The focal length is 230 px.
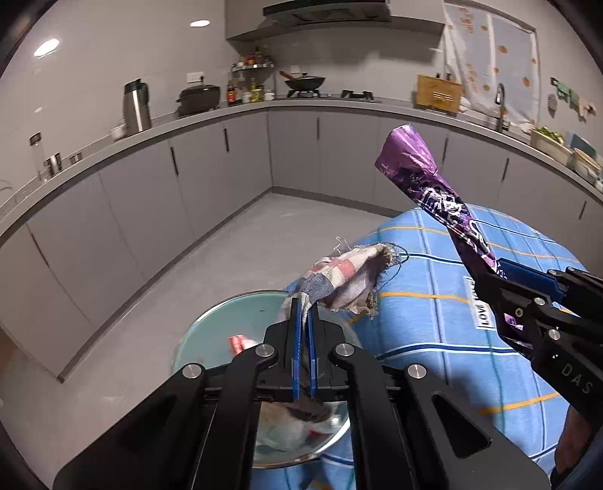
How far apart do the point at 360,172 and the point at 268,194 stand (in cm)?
80.2

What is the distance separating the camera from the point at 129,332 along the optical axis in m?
0.849

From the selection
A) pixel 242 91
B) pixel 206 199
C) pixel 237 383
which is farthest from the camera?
pixel 242 91

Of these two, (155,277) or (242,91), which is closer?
(155,277)

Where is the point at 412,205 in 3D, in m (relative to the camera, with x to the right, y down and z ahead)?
(0.742, -0.288, 1.424)

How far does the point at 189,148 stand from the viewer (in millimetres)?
1040

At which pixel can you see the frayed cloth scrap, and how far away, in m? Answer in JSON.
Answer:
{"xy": [345, 279], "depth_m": 0.122}

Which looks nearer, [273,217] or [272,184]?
[273,217]

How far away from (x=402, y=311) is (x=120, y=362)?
1.142 m

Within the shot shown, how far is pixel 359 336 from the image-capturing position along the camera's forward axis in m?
0.300

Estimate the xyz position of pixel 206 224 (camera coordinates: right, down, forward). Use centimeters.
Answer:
(-58.4, -14.5, 134.2)

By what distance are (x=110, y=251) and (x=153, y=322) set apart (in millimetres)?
395

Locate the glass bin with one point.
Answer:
(211, 332)

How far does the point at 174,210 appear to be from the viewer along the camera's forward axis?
42.65 inches

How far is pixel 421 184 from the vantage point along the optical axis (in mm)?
123

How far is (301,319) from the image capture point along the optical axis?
10.3 cm

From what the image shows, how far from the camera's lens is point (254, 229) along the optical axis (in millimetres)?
1509

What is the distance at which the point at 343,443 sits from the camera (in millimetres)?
189

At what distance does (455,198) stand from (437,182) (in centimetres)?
1.5
